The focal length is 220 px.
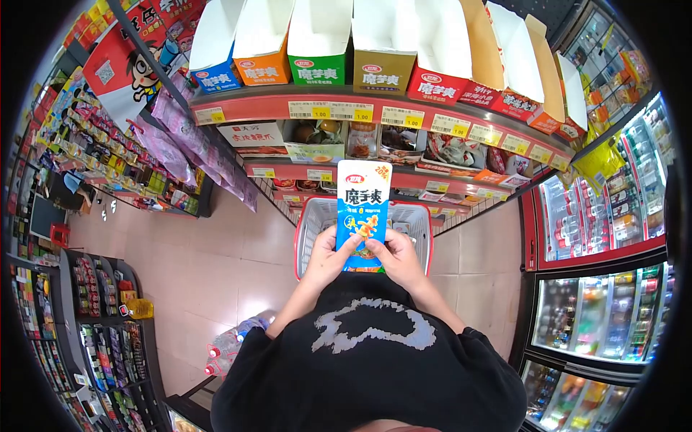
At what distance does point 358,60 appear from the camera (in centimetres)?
21.0

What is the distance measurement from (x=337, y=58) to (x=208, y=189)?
157.7cm

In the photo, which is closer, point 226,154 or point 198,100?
point 198,100

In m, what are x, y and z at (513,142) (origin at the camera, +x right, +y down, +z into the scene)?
(0.288, -0.122, 0.276)

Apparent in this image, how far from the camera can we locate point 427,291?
0.309 meters

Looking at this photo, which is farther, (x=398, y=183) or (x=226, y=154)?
(x=398, y=183)

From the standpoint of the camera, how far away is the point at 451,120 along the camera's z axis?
27.6 cm

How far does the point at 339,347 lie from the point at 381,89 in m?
0.330

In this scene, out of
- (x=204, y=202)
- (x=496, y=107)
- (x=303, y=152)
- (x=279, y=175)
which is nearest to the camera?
(x=496, y=107)

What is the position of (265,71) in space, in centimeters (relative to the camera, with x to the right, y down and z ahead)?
(-10.5, -19.6, 24.3)

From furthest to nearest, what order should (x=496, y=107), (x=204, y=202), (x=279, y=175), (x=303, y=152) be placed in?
(x=204, y=202) → (x=279, y=175) → (x=303, y=152) → (x=496, y=107)

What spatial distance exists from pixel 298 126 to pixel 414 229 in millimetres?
582

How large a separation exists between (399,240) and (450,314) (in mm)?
172

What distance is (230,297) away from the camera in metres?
1.346

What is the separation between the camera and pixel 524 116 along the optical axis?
253 mm

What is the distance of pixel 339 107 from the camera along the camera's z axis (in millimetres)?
284

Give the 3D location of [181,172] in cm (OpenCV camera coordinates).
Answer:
(-27.7, -7.3, 30.1)

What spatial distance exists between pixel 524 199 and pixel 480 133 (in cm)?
176.0

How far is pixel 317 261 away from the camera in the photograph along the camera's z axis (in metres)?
0.306

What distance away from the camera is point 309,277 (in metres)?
0.311

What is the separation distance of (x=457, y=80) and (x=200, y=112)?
393mm

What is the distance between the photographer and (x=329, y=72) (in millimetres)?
240

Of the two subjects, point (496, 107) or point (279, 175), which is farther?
point (279, 175)
